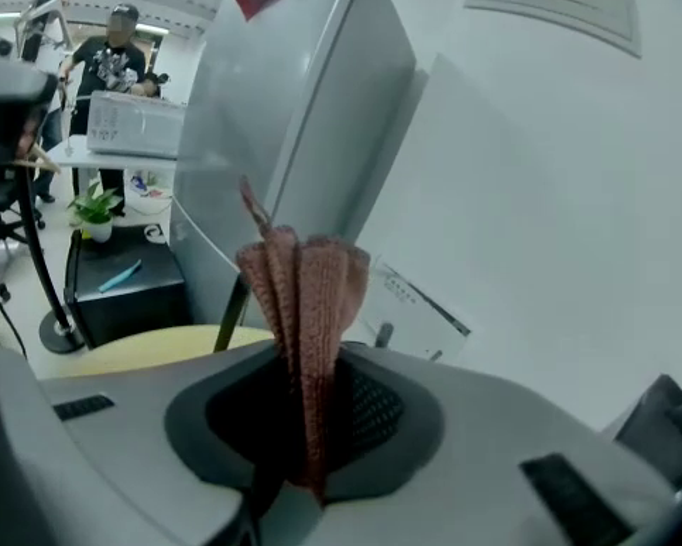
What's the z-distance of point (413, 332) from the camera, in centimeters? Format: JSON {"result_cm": 56.4}
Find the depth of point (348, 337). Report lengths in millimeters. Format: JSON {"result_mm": 732}
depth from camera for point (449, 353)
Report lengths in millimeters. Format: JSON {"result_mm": 506}
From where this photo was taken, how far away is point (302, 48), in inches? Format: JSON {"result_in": 9.9}
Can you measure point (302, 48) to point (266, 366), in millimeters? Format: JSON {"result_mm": 474}
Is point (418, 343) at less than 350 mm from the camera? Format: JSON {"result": false}
